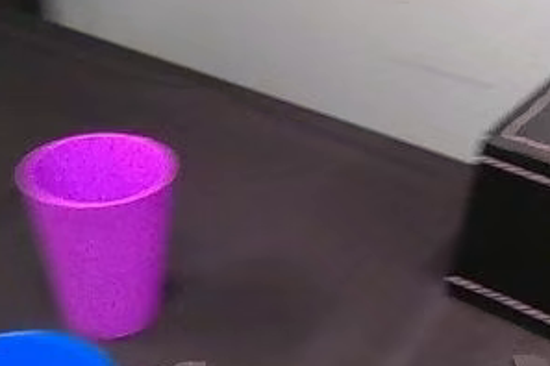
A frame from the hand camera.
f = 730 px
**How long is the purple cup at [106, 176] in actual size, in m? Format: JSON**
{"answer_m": 0.096}

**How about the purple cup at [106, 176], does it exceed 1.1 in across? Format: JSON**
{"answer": true}

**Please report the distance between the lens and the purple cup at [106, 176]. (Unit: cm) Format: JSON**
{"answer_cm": 35.5}

